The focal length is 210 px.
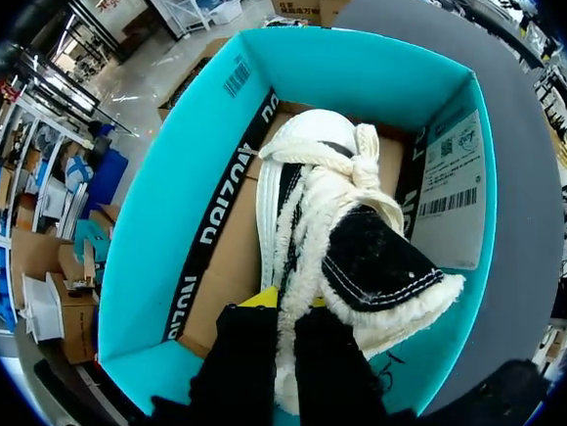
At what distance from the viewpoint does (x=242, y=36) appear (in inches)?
5.62

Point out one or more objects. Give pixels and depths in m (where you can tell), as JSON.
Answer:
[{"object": "white-and-black fleece-lined shoe", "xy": [333, 198]}, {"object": "open teal cardboard shoebox", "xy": [363, 74], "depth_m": 0.157}]

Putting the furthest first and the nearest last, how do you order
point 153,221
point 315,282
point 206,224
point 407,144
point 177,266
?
point 407,144 → point 206,224 → point 177,266 → point 153,221 → point 315,282

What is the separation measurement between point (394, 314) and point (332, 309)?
0.03 metres

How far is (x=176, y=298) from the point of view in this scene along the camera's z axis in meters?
0.18

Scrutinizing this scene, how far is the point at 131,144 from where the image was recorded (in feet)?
4.84

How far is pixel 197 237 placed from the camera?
191 millimetres

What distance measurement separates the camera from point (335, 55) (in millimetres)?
145

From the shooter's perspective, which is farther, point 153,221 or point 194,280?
point 194,280

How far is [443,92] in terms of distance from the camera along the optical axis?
126mm

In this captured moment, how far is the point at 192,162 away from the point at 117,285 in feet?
0.39

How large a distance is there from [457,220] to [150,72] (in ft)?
10.06

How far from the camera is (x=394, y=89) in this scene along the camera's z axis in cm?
15.7

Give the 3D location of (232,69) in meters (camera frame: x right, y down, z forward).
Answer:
(-0.048, -0.132, 0.153)

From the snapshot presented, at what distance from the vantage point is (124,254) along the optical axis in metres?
0.12

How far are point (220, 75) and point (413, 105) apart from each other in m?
0.19

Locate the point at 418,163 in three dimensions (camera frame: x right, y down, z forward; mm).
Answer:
(148, -54, 186)

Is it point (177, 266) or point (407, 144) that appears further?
point (407, 144)
